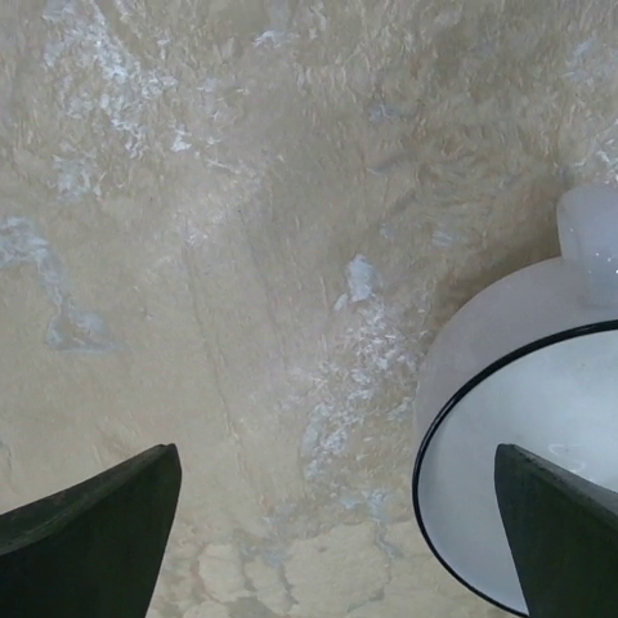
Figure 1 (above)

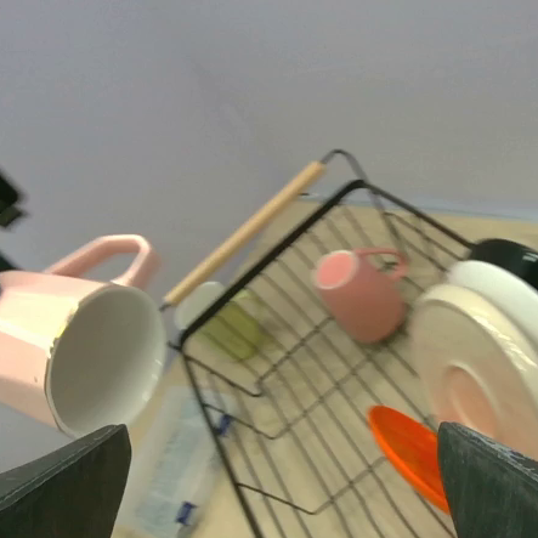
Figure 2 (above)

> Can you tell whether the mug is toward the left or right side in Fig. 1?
Right
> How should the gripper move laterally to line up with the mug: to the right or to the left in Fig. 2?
Left
